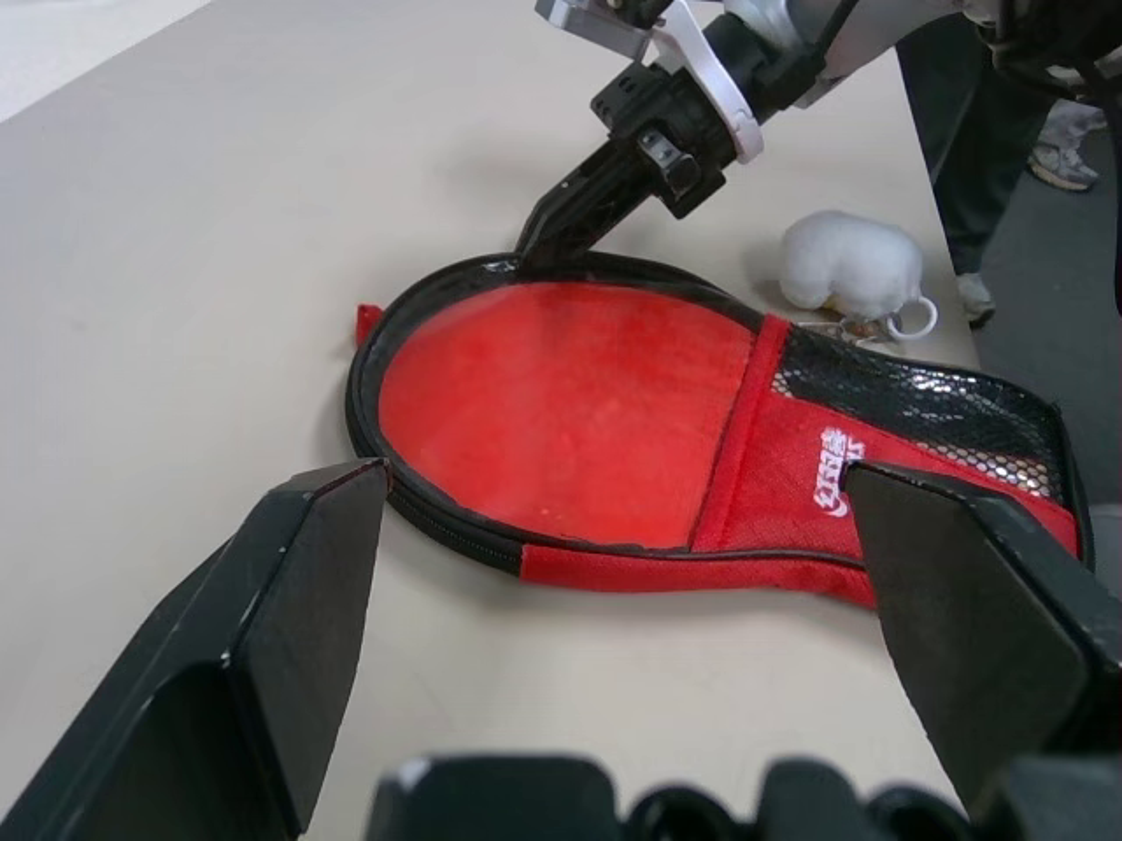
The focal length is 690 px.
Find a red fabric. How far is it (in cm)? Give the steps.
Position in the image: (563, 407)
Edges: (399, 349), (716, 451)
Apparent size = √((716 − 399)² + (451 − 349)²) = 333 px
Real size ≈ 13.2 cm
Distance from the camera = focal length × real size / apparent size = 690 × 13.2 / 333 = 27.4 cm
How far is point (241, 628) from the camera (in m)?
0.060
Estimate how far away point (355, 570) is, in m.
0.089
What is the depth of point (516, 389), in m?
0.273
